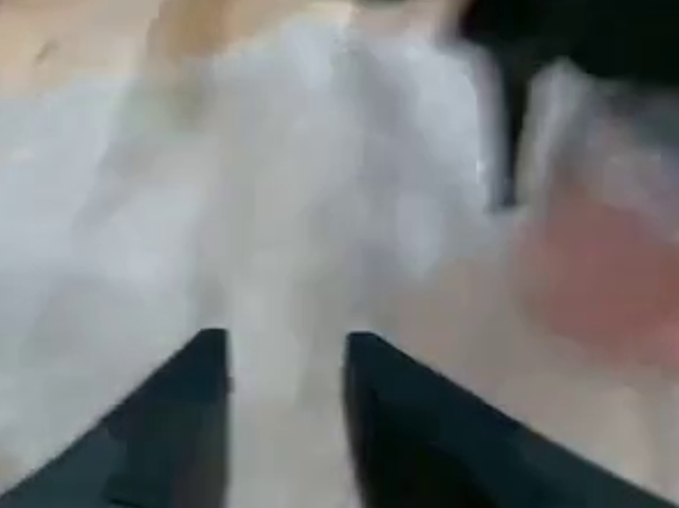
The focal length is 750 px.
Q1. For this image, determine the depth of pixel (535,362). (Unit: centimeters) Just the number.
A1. 29.8

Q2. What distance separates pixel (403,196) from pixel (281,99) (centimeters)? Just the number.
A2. 7.9

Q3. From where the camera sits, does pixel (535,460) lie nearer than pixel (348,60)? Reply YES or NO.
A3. YES

